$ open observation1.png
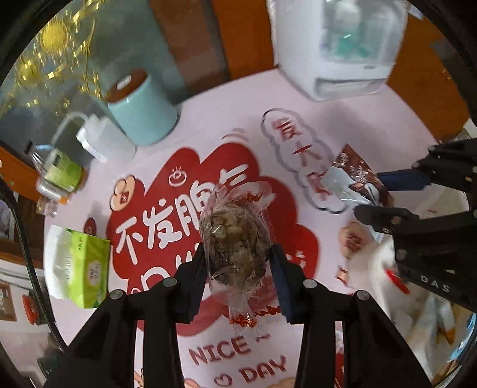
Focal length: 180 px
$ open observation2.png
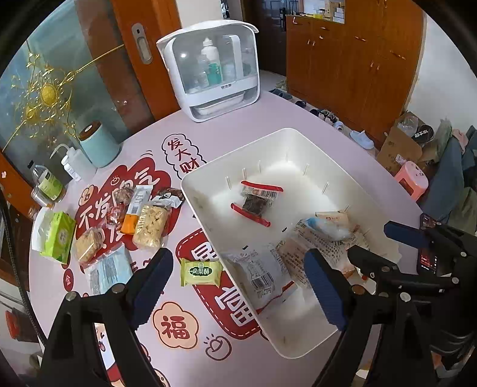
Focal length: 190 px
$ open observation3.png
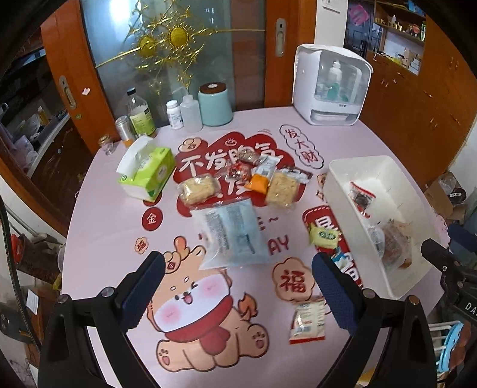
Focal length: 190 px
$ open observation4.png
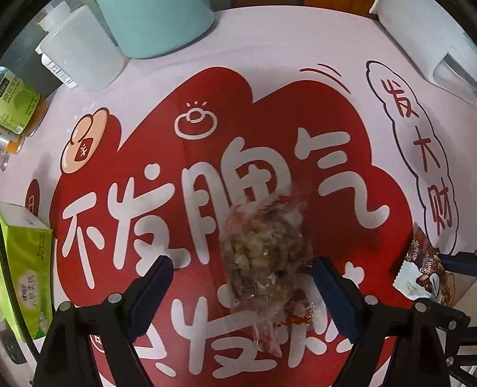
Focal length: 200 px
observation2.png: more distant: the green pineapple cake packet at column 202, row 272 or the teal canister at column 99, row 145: The teal canister.
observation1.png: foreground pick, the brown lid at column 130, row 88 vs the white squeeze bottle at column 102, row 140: The brown lid.
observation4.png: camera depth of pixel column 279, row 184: 105mm.
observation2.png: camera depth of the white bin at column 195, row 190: 332mm.
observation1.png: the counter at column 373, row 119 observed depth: 284mm.
